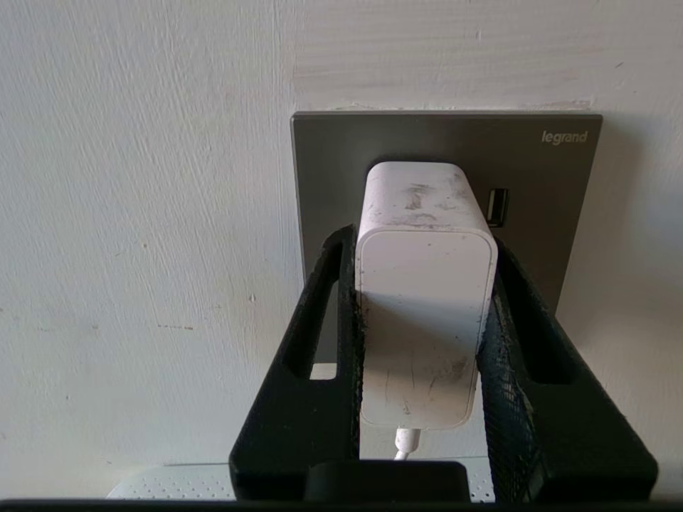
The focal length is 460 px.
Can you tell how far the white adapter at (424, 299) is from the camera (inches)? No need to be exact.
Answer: ~4 inches.
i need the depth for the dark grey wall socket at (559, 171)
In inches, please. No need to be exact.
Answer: ~5 inches.
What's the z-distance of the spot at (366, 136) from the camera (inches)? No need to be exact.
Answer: ~5 inches.
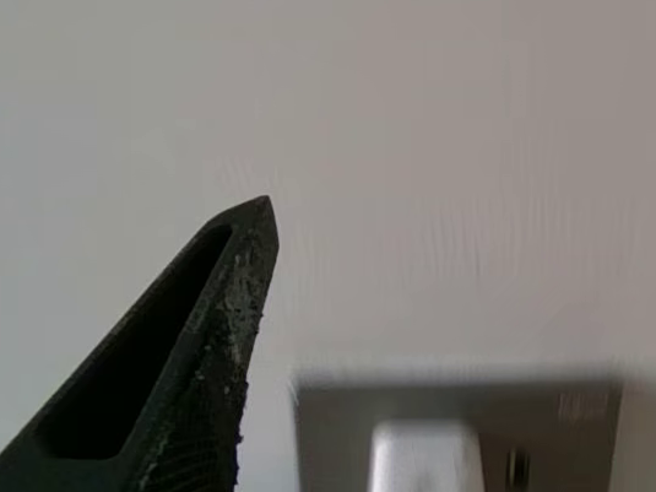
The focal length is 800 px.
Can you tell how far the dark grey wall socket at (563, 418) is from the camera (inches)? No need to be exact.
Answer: ~9 inches.
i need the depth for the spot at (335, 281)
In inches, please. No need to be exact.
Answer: ~9 inches.
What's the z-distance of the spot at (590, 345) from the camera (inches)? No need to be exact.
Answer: ~9 inches.
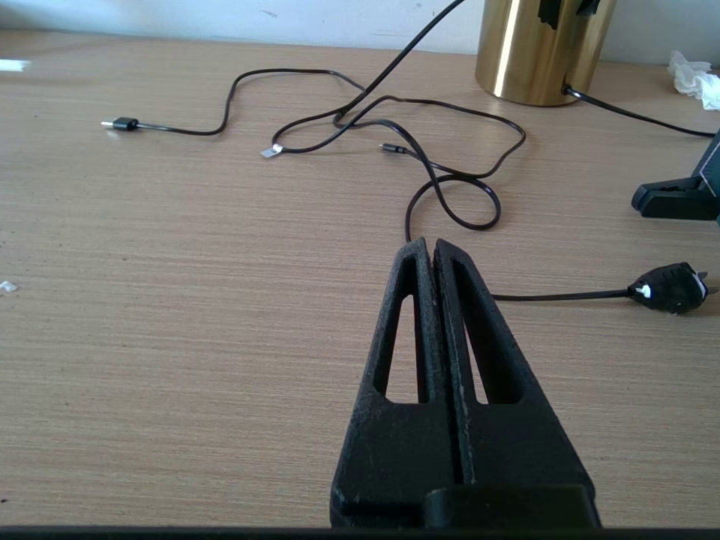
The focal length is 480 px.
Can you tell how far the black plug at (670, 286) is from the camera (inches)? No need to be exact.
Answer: ~12 inches.
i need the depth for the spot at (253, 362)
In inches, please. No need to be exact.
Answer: ~11 inches.
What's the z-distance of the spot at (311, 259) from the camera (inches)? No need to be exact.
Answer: ~13 inches.
